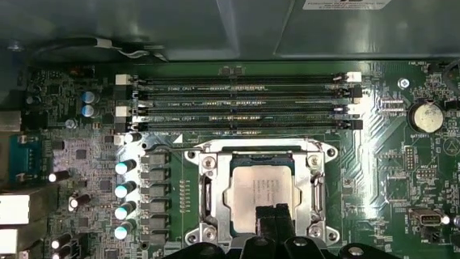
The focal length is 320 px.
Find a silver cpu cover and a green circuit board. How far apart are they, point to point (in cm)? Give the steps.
Silver cpu cover: pixel (230, 199), depth ≈ 20.9 cm
Green circuit board: pixel (391, 169), depth ≈ 21.8 cm
Gap across the image ≈ 11.1 cm
Depth gap = 21.8 − 20.9 = 0.9 cm
Straight-line distance = √(gap across the image² + depth gap²) = √(11.1² + 0.9²) = 11.1 cm
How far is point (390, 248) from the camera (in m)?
0.21
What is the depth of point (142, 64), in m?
0.22
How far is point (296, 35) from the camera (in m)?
0.16
